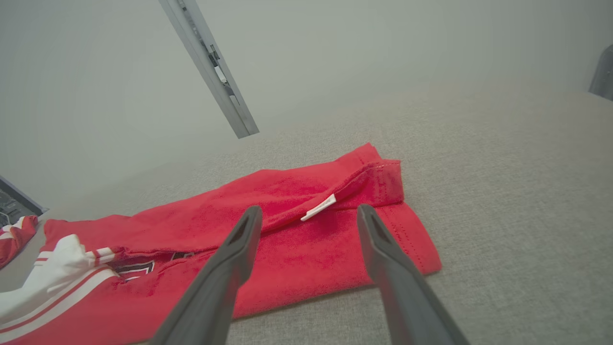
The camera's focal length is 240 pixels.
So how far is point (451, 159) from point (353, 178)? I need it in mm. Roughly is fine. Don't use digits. One hundred six millimetres.
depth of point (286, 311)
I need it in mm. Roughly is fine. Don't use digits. One hundred fifty-five millimetres.
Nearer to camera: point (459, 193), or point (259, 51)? Point (459, 193).
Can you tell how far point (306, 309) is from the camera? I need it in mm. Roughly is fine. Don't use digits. One hundred fifty-three millimetres.
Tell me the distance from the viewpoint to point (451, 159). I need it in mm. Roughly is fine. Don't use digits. Two hundred thirteen millimetres.
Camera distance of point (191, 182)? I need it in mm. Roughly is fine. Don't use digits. Three hundred thirty-five millimetres.
